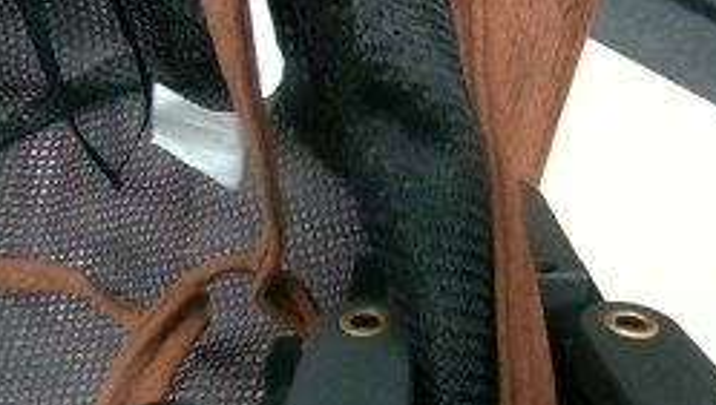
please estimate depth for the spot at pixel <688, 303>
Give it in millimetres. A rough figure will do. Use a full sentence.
Along the camera's viewing axis, the spot at pixel <688, 303> is 342 mm out.
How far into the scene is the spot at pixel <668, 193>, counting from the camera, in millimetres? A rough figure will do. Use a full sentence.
The distance from the camera to the spot at pixel <668, 193> is 389 mm.
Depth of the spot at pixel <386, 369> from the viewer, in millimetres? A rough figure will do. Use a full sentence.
From where the picture was taken, the spot at pixel <386, 369> is about 68 mm away.
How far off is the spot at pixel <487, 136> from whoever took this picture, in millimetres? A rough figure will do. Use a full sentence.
The camera sees the spot at pixel <487, 136> at a depth of 81 mm.
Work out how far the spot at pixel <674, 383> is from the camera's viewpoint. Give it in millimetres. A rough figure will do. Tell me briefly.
The depth of the spot at pixel <674, 383> is 62 mm.
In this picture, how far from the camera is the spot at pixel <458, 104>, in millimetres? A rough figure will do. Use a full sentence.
The spot at pixel <458, 104> is at a depth of 80 mm.
